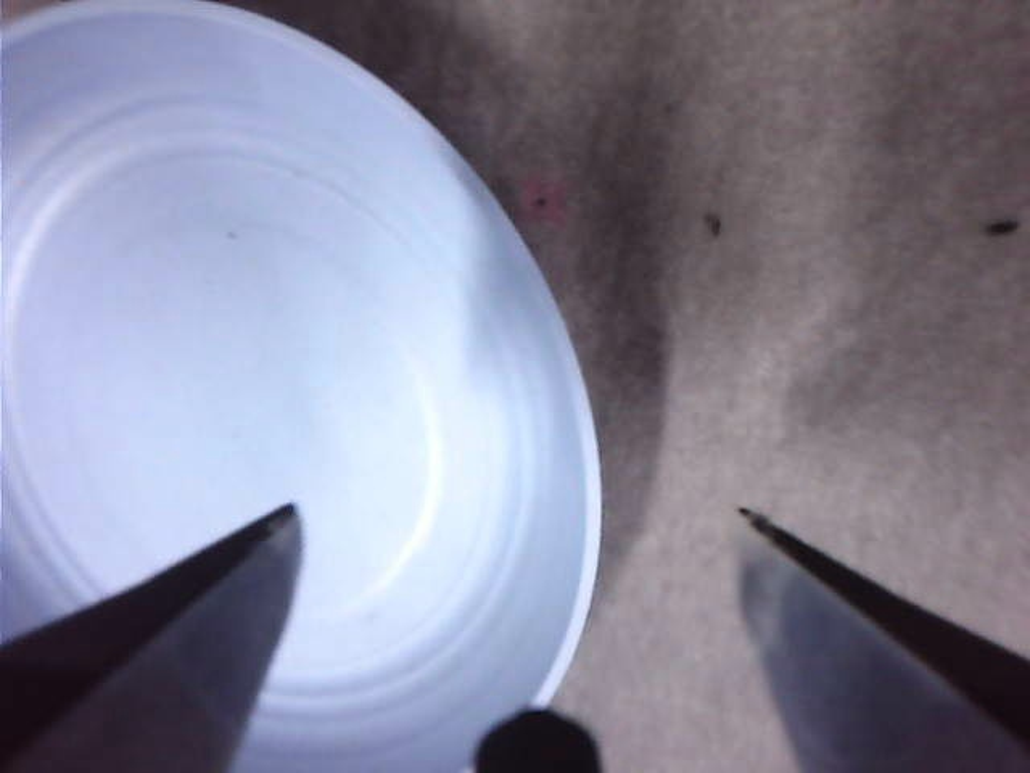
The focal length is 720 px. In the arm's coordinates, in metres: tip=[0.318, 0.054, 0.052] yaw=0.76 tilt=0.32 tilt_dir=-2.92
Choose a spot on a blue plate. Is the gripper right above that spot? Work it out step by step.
Blue plate: at (240, 372)
Where the gripper would land: (564, 472)
Error right in the picture: about -0.093 m
Error up in the picture: about 0.014 m
Picture right, in the arm's axes = (cos(yaw), sin(yaw)) = (cos(0.76), sin(0.76)) = (0.725, 0.689)
Picture up, in the arm's axes = (-sin(yaw), cos(yaw)) = (-0.689, 0.725)
Move = error right * picture right + error up * picture up = -0.093 * (0.725, 0.689) + 0.014 * (-0.689, 0.725) = (-0.077, -0.054) m
Goal = tip + move = (0.318, 0.054) + (-0.077, -0.054) = (0.241, 0.000) m
Length of the move = sqrt((-0.077)^2 + (-0.054)^2) = 0.094 m
Lined up (within 0.02 m)? 0.094 >= 0.02, so no
